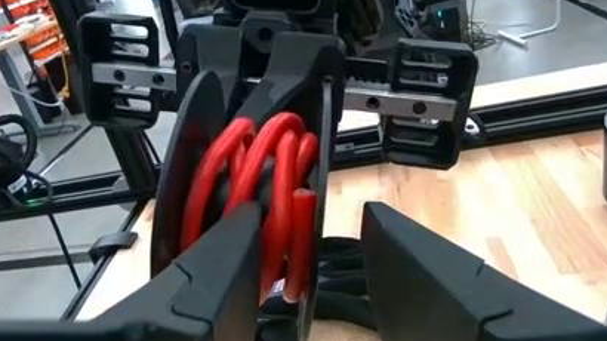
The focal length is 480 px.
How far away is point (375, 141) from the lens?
64.9 centimetres

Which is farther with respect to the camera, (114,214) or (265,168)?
(114,214)

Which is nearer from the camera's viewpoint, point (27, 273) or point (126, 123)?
point (126, 123)

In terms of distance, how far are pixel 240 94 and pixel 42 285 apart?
2106 millimetres

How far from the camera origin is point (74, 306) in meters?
0.503

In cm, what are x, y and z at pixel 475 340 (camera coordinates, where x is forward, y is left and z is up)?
(6.4, -2.2, -2.1)

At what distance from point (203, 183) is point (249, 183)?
0.011 metres

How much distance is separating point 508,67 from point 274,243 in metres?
3.002

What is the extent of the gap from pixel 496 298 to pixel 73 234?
7.475 ft

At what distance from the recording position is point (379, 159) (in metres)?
0.615

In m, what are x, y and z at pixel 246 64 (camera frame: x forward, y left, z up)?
(0.203, 0.025, 0.046)

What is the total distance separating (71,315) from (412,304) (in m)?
0.499

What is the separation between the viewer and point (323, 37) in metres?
0.193

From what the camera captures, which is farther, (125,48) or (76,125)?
(76,125)

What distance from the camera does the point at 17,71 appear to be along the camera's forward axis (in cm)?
341.8

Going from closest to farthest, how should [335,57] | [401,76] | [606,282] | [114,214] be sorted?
[335,57]
[401,76]
[606,282]
[114,214]

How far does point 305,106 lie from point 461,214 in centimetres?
34.9

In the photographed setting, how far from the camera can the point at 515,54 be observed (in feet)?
9.687

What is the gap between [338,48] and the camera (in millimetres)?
194

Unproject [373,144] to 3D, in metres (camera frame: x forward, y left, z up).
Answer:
(0.629, -0.090, 0.035)

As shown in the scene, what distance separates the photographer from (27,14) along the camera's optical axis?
12.005 feet

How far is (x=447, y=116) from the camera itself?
0.214 meters

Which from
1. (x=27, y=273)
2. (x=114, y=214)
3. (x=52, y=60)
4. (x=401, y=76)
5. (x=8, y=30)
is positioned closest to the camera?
(x=401, y=76)
